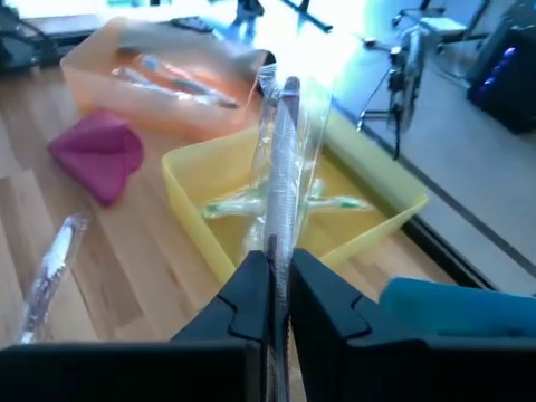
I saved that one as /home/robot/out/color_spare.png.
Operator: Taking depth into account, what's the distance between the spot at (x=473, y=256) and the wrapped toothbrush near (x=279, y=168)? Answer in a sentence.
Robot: In the real scene, the spot at (x=473, y=256) and the wrapped toothbrush near (x=279, y=168) are separated by 1.814 m, point to point.
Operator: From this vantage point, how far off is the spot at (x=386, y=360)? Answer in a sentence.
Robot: The camera sees the spot at (x=386, y=360) at a depth of 0.045 m.
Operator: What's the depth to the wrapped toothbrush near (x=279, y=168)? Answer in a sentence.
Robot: The wrapped toothbrush near (x=279, y=168) has a depth from the camera of 0.123 m.
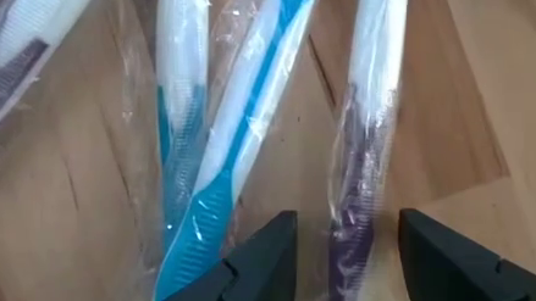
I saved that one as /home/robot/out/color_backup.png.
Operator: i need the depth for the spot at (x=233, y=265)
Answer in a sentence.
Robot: The estimated depth of the spot at (x=233, y=265) from the camera is 0.072 m.
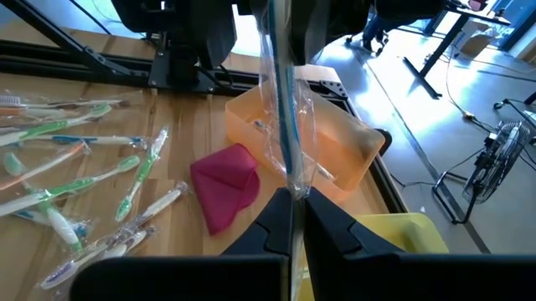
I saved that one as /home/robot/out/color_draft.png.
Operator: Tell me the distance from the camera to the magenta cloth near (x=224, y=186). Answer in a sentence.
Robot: The magenta cloth near (x=224, y=186) has a depth from the camera of 0.413 m.
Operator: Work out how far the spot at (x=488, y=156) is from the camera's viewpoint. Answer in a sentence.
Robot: The spot at (x=488, y=156) appears at a camera distance of 1.578 m.
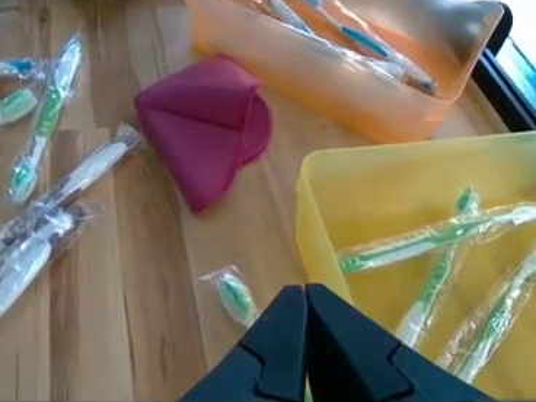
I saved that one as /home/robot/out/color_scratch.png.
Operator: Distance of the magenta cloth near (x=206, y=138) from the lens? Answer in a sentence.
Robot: The estimated depth of the magenta cloth near (x=206, y=138) from the camera is 0.368 m.
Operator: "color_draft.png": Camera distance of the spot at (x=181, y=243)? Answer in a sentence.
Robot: Relative to the camera, the spot at (x=181, y=243) sits at a depth of 0.351 m.
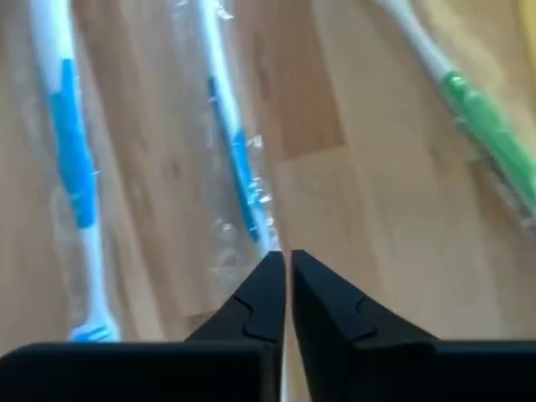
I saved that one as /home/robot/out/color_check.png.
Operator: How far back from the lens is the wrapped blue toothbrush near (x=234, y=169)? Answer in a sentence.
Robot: Seen from the camera, the wrapped blue toothbrush near (x=234, y=169) lies at a depth of 0.134 m.
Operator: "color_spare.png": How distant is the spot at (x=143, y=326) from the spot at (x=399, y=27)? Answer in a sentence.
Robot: Going straight from the spot at (x=399, y=27) to the spot at (x=143, y=326) covers 3.721 m.
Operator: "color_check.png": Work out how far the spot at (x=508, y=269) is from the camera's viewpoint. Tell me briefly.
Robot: The depth of the spot at (x=508, y=269) is 0.141 m.
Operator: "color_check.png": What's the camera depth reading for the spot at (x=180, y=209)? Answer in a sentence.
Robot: The estimated depth of the spot at (x=180, y=209) from the camera is 0.135 m.
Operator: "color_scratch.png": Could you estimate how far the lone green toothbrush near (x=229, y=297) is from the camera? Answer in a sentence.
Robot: Measured from the camera, the lone green toothbrush near (x=229, y=297) is 0.289 m away.
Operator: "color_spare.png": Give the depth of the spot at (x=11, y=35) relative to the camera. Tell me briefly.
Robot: The camera depth at the spot at (x=11, y=35) is 0.516 m.
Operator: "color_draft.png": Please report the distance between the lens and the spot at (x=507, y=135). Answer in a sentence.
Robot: The spot at (x=507, y=135) appears at a camera distance of 1.533 m.
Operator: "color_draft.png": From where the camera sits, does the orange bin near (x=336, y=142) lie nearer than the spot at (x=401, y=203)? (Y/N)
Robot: N
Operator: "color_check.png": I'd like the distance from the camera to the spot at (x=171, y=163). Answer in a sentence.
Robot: From the lens, the spot at (x=171, y=163) is about 0.135 m away.
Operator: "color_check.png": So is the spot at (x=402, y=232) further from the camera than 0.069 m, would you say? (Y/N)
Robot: Y
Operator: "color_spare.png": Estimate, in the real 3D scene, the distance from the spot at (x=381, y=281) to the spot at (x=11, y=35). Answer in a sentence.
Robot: The spot at (x=381, y=281) and the spot at (x=11, y=35) are 0.623 m apart.
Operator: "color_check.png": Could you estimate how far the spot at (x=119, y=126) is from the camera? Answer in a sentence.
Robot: From where the picture was taken, the spot at (x=119, y=126) is about 0.133 m away.
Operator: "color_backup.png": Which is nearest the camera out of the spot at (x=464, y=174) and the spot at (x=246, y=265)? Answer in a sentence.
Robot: Of the two, the spot at (x=464, y=174) and the spot at (x=246, y=265), the one nearest the camera is the spot at (x=246, y=265).
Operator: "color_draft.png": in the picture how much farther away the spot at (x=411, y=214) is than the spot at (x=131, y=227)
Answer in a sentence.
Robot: The depth offset of the spot at (x=411, y=214) relative to the spot at (x=131, y=227) is 0.059 m.
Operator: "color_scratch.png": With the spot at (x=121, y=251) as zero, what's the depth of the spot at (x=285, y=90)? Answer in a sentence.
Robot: The depth of the spot at (x=285, y=90) exceeds that of the spot at (x=121, y=251) by 0.117 m.
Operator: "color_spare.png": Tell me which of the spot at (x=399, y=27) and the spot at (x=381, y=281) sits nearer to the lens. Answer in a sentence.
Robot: Of the spot at (x=399, y=27) and the spot at (x=381, y=281), the camera is closer to the spot at (x=381, y=281).
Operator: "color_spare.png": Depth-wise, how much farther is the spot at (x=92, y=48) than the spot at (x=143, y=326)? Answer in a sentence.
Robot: Relative to the camera, the spot at (x=92, y=48) is deeper than the spot at (x=143, y=326) by 0.194 m.
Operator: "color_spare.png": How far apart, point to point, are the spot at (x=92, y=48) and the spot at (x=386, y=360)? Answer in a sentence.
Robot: As the crow flies, the spot at (x=92, y=48) to the spot at (x=386, y=360) is 0.594 m.
